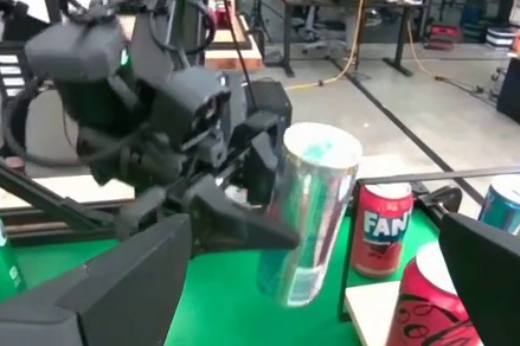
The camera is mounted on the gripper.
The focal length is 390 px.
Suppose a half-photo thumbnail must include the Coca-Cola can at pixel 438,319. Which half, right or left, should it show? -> right
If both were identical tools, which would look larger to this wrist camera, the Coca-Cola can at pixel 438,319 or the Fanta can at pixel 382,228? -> the Coca-Cola can
